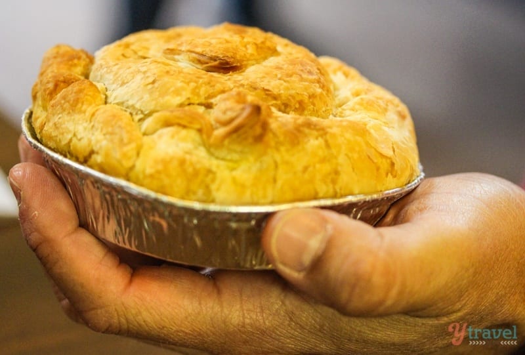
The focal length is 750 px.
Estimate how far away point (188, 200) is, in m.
0.233
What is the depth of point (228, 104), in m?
0.243
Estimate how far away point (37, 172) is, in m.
0.276
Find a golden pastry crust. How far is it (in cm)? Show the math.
Pixel: (224, 118)
Endpoints: (32, 92), (415, 142)
Size in pixels = √((415 - 32)² + (142 - 92)²) = 386 px
Physical size ≈ 13.1 cm
Distance = focal length × physical size / size in pixels = 750 × 13.1 / 386 = 25.5 cm
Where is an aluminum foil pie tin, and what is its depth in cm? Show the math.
Pixel: (186, 218)
Endpoints: (74, 202), (376, 222)
Size in pixels = √((376 - 74)² + (222 - 202)²) = 303 px
Physical size ≈ 9.9 cm
Distance = focal length × physical size / size in pixels = 750 × 9.9 / 303 = 24.5 cm
